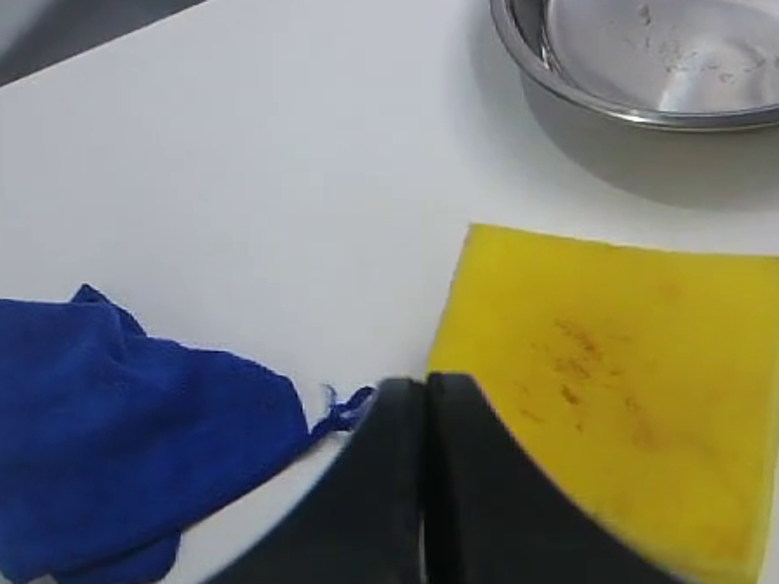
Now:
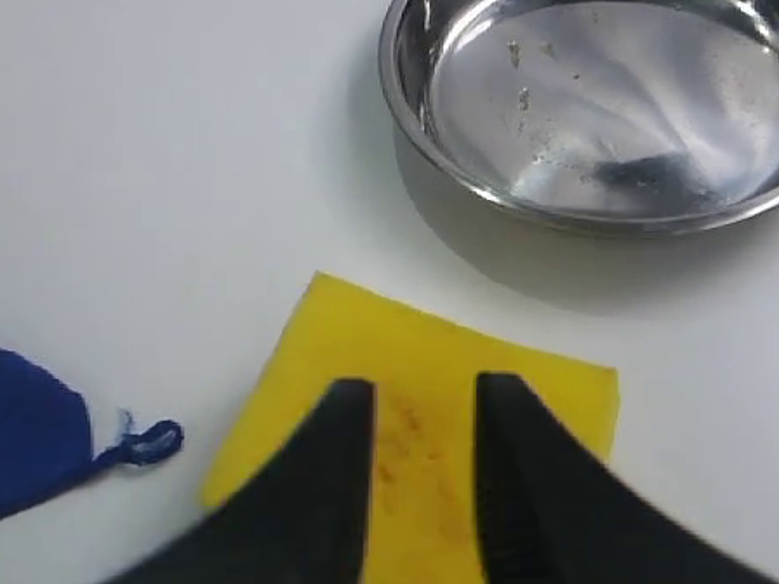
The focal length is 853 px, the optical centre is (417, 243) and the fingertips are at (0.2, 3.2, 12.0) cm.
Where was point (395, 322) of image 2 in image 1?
[555, 255]
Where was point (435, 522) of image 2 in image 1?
[627, 432]
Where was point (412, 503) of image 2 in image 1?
[601, 418]
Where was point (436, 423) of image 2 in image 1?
[612, 342]
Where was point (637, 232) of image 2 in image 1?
out of view
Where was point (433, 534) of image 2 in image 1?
[627, 444]
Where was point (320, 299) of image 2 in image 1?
[479, 248]
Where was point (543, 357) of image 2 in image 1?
[707, 259]
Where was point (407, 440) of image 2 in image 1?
[586, 363]
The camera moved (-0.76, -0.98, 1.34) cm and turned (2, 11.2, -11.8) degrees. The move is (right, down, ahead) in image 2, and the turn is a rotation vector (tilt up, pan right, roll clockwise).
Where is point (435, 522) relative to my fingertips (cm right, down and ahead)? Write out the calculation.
Match in image 1: (627, 432)
Lens distortion: small
With the camera's turn undone = (627, 432) rotated by (-2, -11.2, 11.8) degrees = (413, 480)
Parallax in y = 480 - 522 = -42 px
Pixels from centre = 480 - 243 = 237 px
Depth = (focal length * move down - pixels from centre * move ahead) / parallax = (853 * (-0.98) - 237 * 1.34) / (-42) = (-835.94 - 317.58) / (-42) = -1153.52 / (-42) = 27.5 cm
Right of the camera = (x - centre x) * depth / focal length = (435 - 417) * 27.5 / 853 = 0.6 cm
Down from the camera = (y - centre y) * depth / focal length = (522 - 243) * 27.5 / 853 = 9.0 cm
From the fingertips = (right, down, depth) - fingertips = (0.6, 9.0, 27.5) - (0.2, 3.2, 12.0) = (0.4, 5.8, 15.5) cm
Between the fingers? no
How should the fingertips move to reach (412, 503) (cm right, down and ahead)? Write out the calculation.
Match in image 1: (601, 418)
Lens distortion: small
With the camera's turn undone = (601, 418) rotated by (-2, -11.2, 11.8) degrees = (391, 462)
Parallax in y = 462 - 503 = -41 px
Pixels from centre = 462 - 243 = 219 px
Depth = (focal length * move down - pixels from centre * move ahead) / parallax = (853 * (-0.98) - 219 * 1.34) / (-41) = (-835.94 - 293.46) / (-41) = -1129.4 / (-41) = 27.5 cm
Right of the camera = (x - centre x) * depth / focal length = (412 - 417) * 27.5 / 853 = -0.2 cm
Down from the camera = (y - centre y) * depth / focal length = (503 - 243) * 27.5 / 853 = 8.4 cm
From the fingertips = (right, down, depth) - fingertips = (-0.2, 8.4, 27.5) - (0.2, 3.2, 12.0) = (-0.4, 5.2, 15.5) cm
Between the fingers? no
